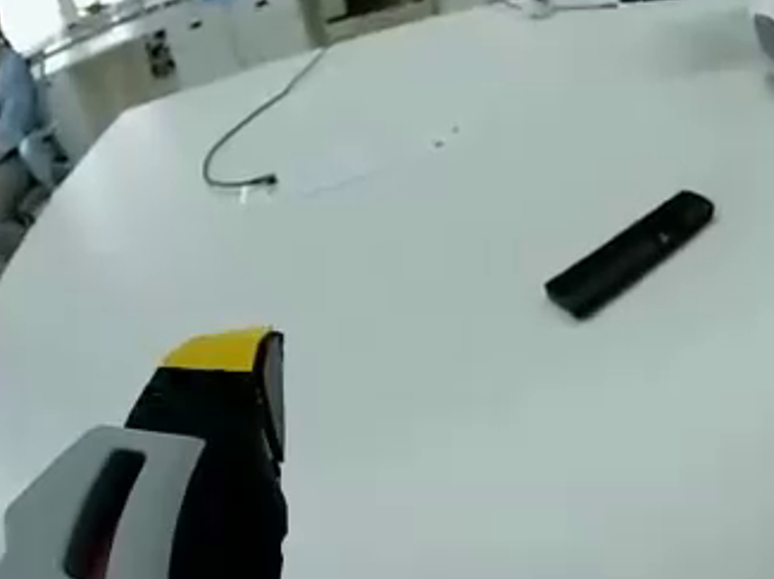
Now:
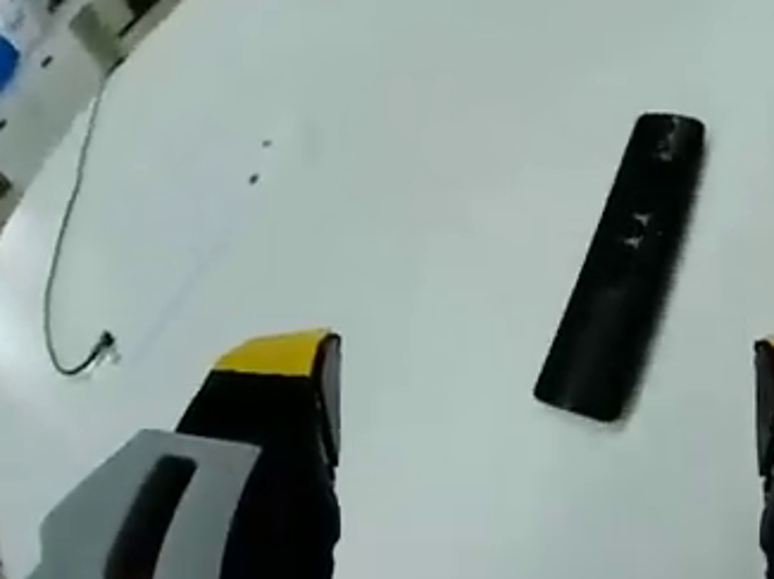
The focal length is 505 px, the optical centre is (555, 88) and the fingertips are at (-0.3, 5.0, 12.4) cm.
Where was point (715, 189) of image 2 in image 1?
[706, 242]
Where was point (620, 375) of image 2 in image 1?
[597, 298]
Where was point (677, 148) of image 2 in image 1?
[694, 210]
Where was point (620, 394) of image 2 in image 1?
[592, 304]
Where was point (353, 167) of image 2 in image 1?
[500, 164]
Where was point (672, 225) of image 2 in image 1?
[671, 246]
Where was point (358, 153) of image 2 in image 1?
[507, 158]
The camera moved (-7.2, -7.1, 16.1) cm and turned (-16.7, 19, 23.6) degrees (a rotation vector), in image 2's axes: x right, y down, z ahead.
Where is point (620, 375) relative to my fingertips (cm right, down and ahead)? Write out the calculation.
Same point in image 1: (597, 298)
Lens distortion: too large to triangulate
Depth ≈ 17.6 cm
Right of the camera ≈ 2.6 cm
Down from the camera ≈ 11.3 cm
Offset = (right, down, depth) - fingertips = (2.6, 11.3, 17.6) - (-0.3, 5.0, 12.4) = (2.9, 6.3, 5.2) cm
Between the fingers? no
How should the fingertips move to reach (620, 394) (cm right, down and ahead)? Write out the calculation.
Same point in image 1: (592, 304)
Lens distortion: too large to triangulate
Depth ≈ 17.3 cm
Right of the camera ≈ 2.6 cm
Down from the camera ≈ 12.1 cm
Offset = (right, down, depth) - fingertips = (2.6, 12.1, 17.3) - (-0.3, 5.0, 12.4) = (2.9, 7.1, 4.9) cm
Between the fingers? no
